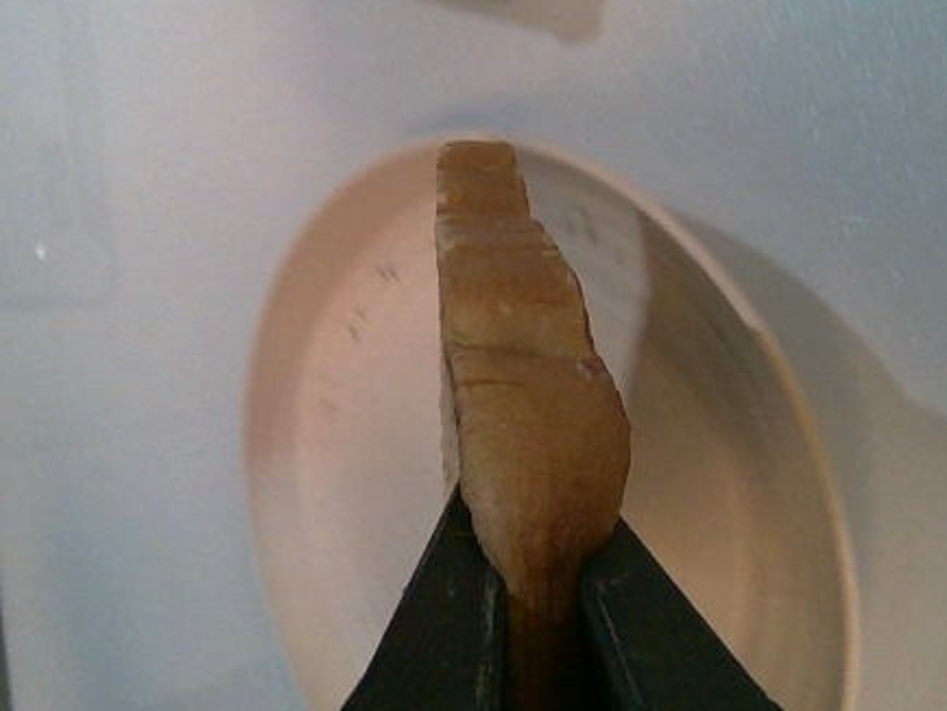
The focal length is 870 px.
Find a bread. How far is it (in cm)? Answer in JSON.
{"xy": [520, 395], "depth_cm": 8.9}
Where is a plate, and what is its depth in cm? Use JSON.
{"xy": [324, 417], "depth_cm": 31.6}
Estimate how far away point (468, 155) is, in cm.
14.9
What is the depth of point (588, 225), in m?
0.23
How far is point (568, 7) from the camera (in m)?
0.25
